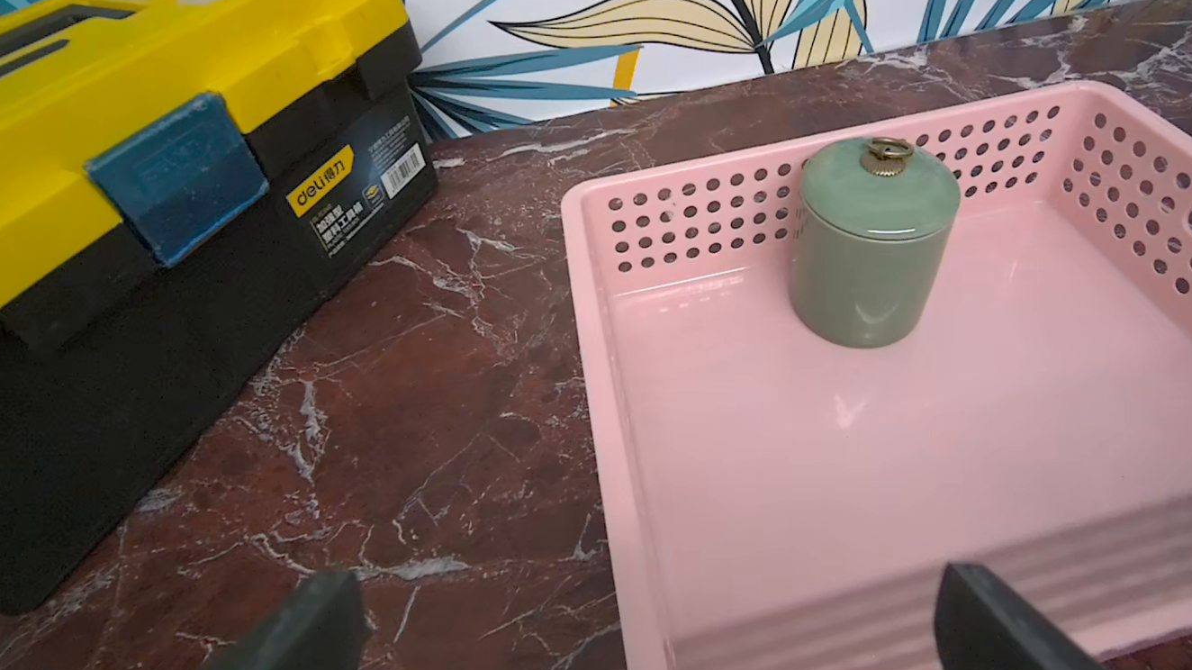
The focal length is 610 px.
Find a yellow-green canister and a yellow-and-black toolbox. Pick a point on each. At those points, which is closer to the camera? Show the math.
Yellow-green canister: at (879, 195), depth: about 30.2 cm
Yellow-and-black toolbox: at (81, 199), depth: about 26.0 cm
Depths: 26.0 < 30.2
Closer: yellow-and-black toolbox
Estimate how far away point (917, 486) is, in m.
0.29
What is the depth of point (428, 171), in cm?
47.7
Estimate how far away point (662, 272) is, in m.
0.39
